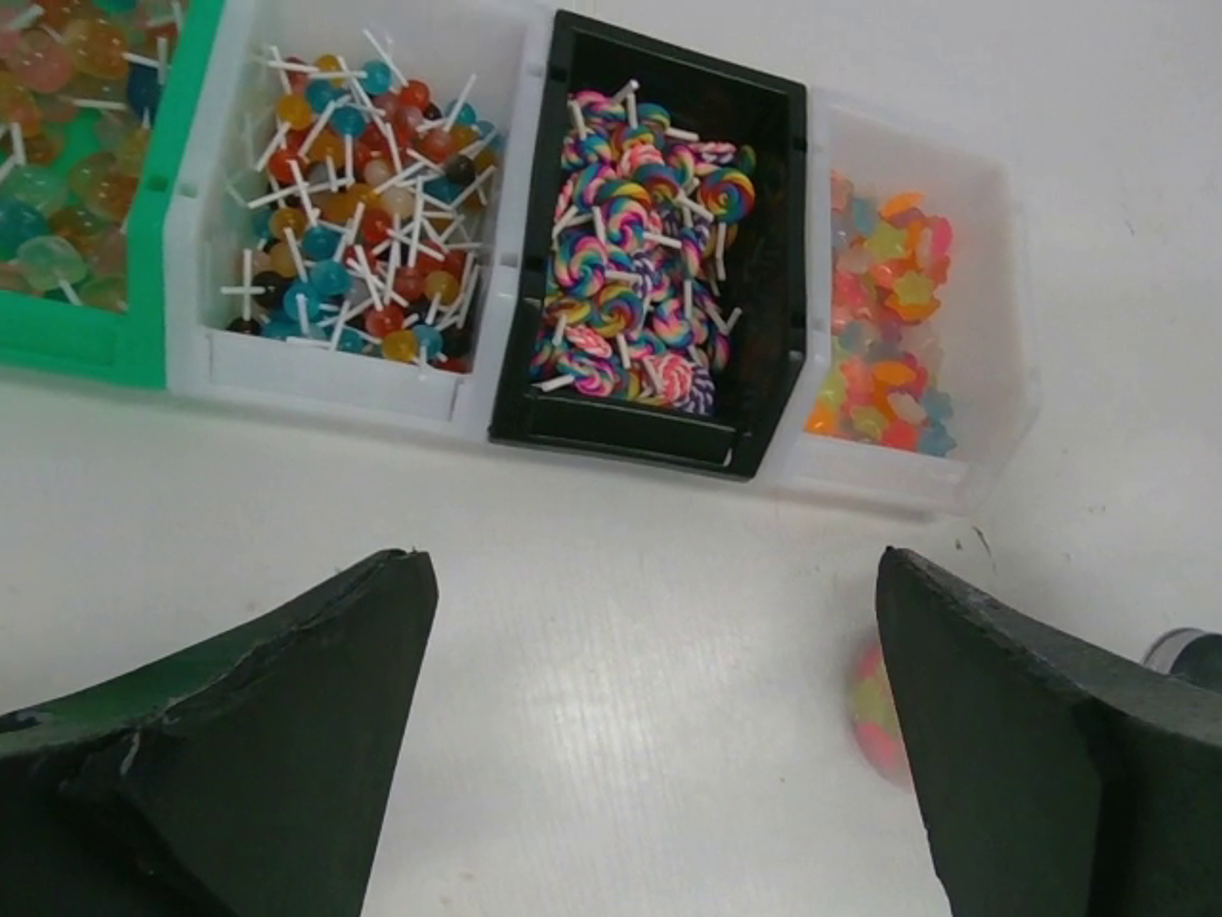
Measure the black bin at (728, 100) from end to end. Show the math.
Physical size ≈ 18.6 cm
Opposite edges: (637, 459), (700, 55)
Size in pixels = √((700 − 637)² + (459 − 55)²) = 409 px
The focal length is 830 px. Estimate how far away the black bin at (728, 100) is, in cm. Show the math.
Distance = focal length × physical size / size in pixels = 830 × 18.6 / 409 = 37.7 cm
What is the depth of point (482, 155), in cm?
39.4
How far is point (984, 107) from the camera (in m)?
0.54
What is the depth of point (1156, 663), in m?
0.33
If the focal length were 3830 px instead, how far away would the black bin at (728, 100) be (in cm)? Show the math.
Distance = focal length × physical size / size in pixels = 3830 × 18.6 / 409 = 174.2 cm
